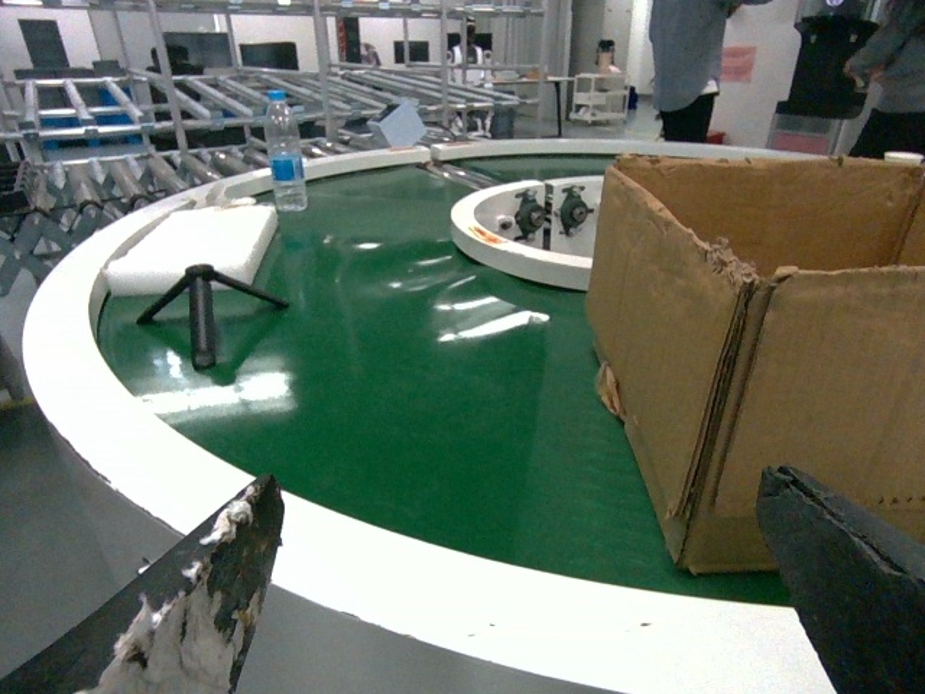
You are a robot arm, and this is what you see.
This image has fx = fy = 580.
[request] Say whether the arm needs to shift left or right to align with the box @ (756, 292).
[reply] right
[request] Would a 0.11 meters advance of the TCP along its approach vector fall short of the box @ (756, 292)? (Y/N)
[reply] Y
